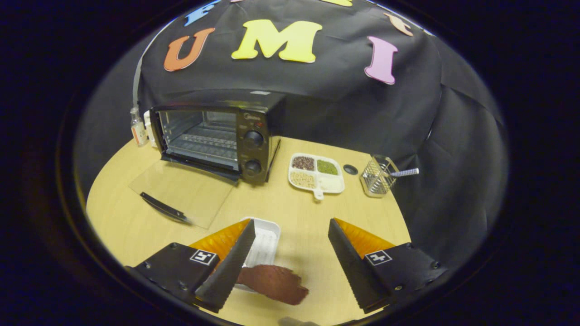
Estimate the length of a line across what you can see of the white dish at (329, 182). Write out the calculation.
Real size ~ 15.4 cm
Edges: (288, 172), (343, 182)
Size in the image = sqrt((343 - 288)**2 + (182 - 172)**2) = 56 px
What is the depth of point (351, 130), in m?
0.623
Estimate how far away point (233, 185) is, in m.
0.338
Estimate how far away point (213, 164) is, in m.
0.327
